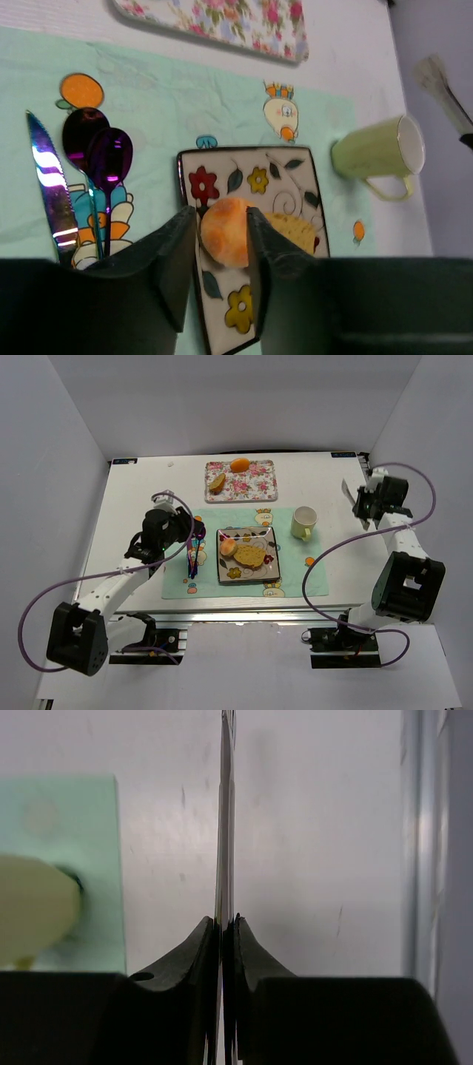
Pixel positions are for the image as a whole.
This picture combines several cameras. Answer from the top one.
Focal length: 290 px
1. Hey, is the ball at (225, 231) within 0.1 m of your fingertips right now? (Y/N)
N.
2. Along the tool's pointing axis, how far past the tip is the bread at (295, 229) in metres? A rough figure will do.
About 0.10 m.
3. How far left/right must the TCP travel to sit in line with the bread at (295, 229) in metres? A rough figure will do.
Right: 0.08 m.
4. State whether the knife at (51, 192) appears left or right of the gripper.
Left.
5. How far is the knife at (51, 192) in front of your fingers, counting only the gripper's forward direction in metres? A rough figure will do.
About 0.06 m.
